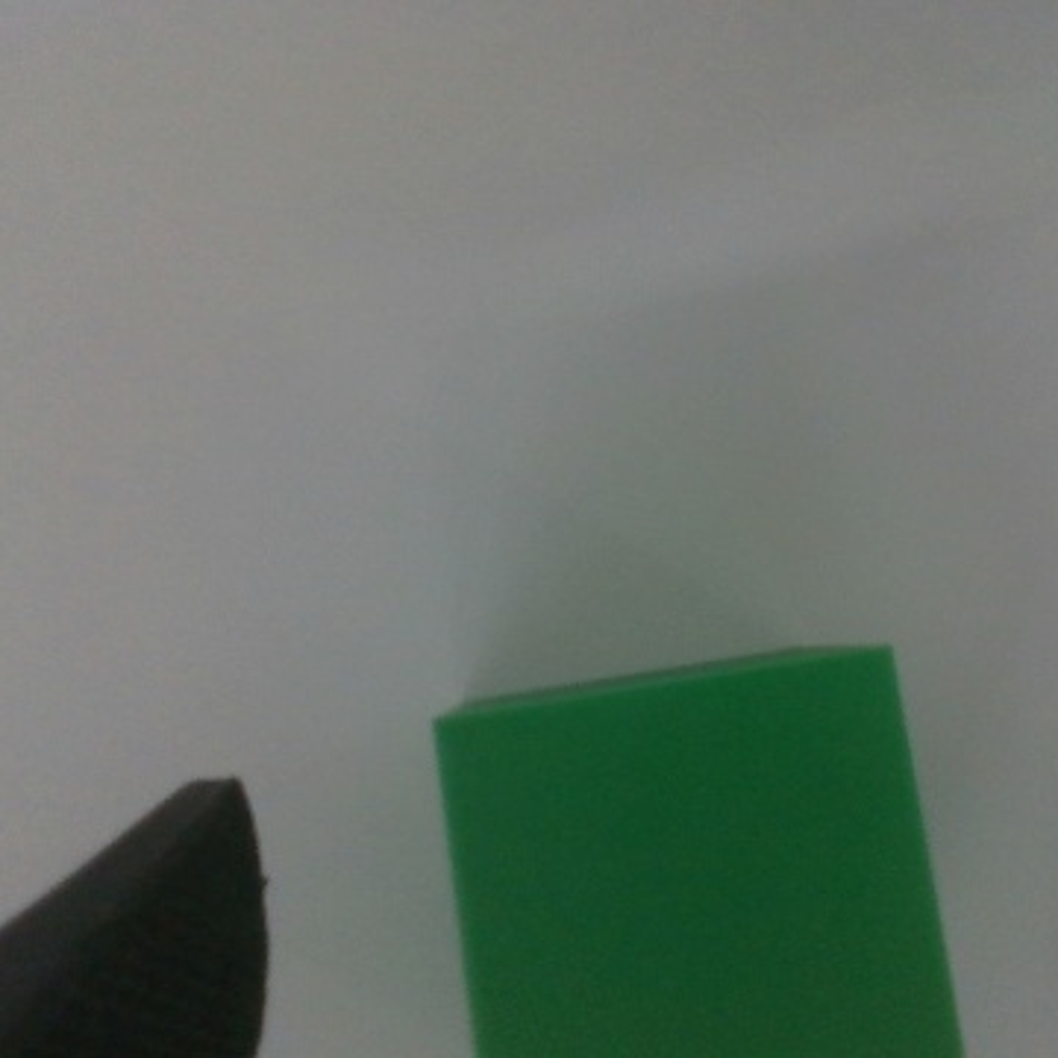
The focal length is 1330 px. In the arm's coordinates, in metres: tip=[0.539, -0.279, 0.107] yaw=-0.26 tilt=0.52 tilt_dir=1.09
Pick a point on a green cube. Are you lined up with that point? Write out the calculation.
Green cube: pixel (703, 856)
Going straight down, the gripper lands at: (654, 856)
Error right in the image ≈ 0.005 m
Error up in the image ≈ 0.000 m
Image right, in the arm's axes = (cos(yaw), sin(yaw)) = (cos(-0.26), sin(-0.26)) = (0.966, -0.257)
Image up, in the arm's axes = (-sin(yaw), cos(yaw)) = (0.257, 0.966)
Move = error right × image right + error up × image up = 0.005 × (0.966, -0.257) + 0.000 × (0.257, 0.966) = (0.005, -0.001) m
Target = tip + move = (0.539, -0.279) + (0.005, -0.001) = (0.544, -0.280) m
Distance to move = √(0.005² + (-0.001)²) = 0.005 m
Lined up (within 0.02 m)? 0.005 < 0.02, so yes
